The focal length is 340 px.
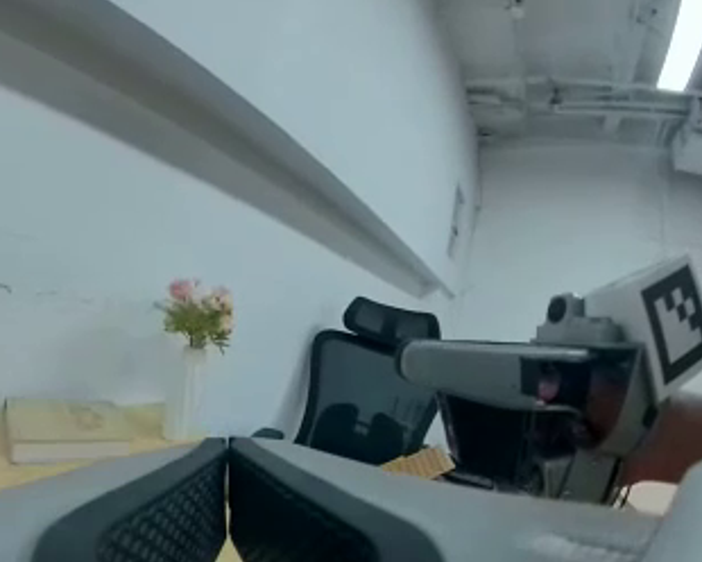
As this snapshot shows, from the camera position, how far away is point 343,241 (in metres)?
1.48

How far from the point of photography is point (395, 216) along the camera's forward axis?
1527 millimetres

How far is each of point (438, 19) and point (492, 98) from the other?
1109 millimetres

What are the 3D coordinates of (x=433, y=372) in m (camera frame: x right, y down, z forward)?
(0.047, 0.050, 0.193)

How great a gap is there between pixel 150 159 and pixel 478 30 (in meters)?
2.57

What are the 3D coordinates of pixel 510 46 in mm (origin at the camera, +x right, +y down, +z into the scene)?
(1275, -1661, 2275)

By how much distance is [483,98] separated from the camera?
291.9cm

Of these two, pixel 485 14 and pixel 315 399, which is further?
pixel 485 14

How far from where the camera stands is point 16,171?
382 mm

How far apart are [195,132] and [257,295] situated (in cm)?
52.3

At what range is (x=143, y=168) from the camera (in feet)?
2.02

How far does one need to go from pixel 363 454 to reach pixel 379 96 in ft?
4.38

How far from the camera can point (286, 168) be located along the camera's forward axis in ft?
3.38

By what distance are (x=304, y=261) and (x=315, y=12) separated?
81.2cm

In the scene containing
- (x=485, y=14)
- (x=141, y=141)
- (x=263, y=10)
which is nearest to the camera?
(x=141, y=141)

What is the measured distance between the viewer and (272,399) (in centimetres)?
121.8

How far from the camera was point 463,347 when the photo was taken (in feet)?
0.62

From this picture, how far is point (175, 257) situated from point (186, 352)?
0.25 metres

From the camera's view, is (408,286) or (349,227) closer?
(349,227)

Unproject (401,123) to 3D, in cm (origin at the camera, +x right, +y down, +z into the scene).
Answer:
(25.2, -69.3, 149.6)

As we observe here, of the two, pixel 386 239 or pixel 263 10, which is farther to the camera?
pixel 386 239

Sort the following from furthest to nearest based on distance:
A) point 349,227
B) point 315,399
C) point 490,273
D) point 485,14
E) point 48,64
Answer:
point 490,273 > point 485,14 > point 349,227 > point 315,399 > point 48,64

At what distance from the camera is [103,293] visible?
0.58m
